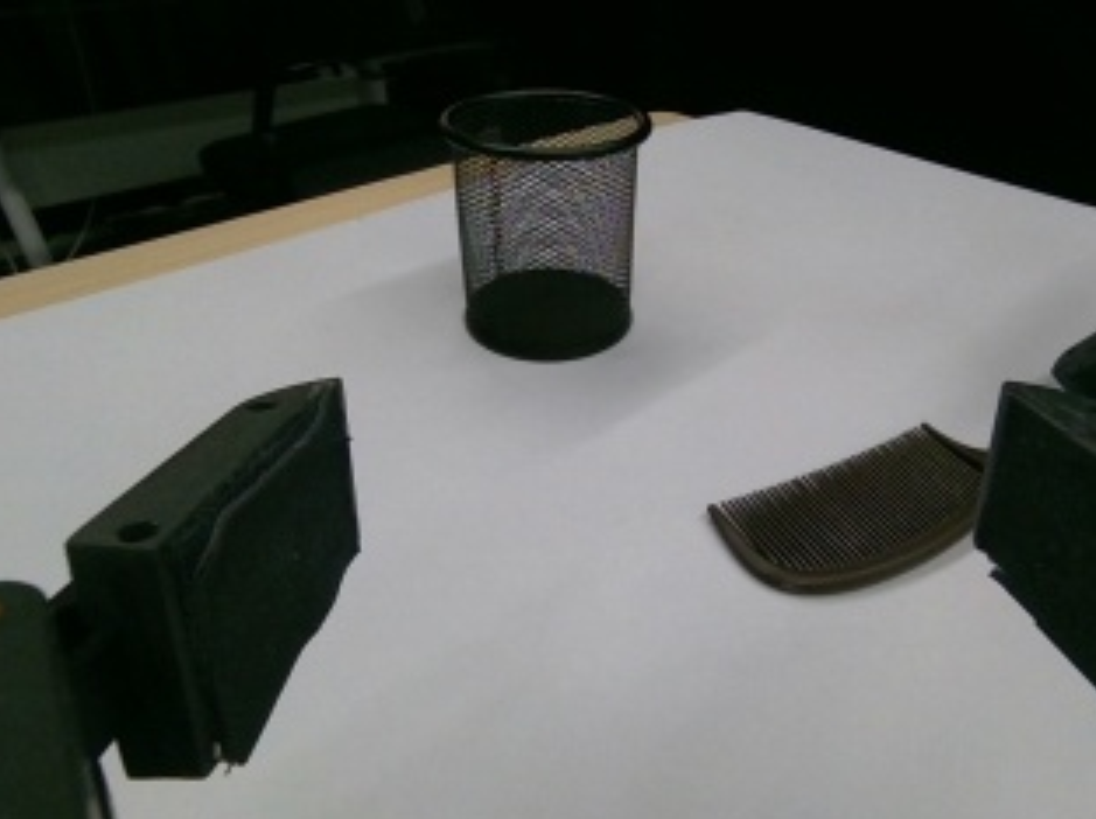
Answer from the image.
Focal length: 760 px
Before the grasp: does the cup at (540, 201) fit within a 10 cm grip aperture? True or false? True.
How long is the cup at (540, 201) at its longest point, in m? 0.128 m.
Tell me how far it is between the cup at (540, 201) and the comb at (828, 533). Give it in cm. 17.1 cm.
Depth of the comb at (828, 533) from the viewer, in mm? 270 mm.
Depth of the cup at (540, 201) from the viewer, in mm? 308 mm.
